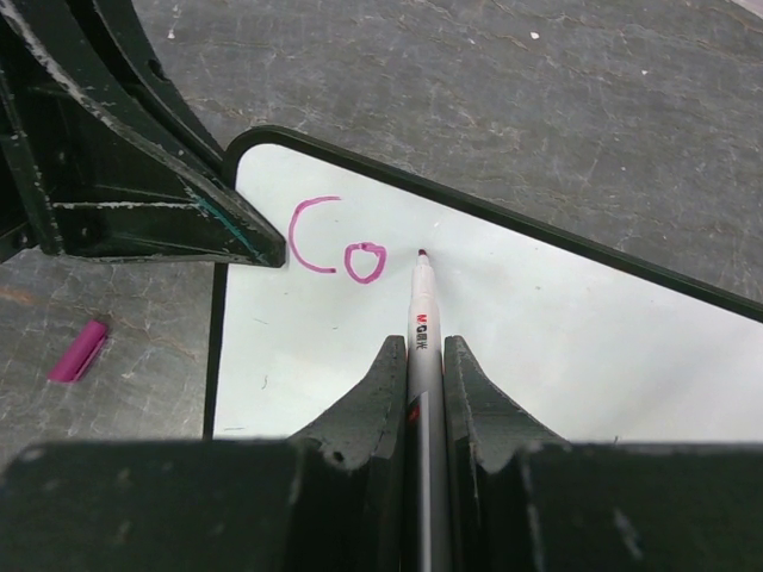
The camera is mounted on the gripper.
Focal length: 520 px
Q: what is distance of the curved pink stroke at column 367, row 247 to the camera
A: 20 centimeters
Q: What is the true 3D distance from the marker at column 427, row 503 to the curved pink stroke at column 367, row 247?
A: 13 centimeters
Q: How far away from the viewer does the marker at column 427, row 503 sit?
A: 8 centimeters
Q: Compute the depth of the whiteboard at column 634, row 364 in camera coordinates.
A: 21 centimeters
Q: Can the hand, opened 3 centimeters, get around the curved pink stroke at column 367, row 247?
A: yes
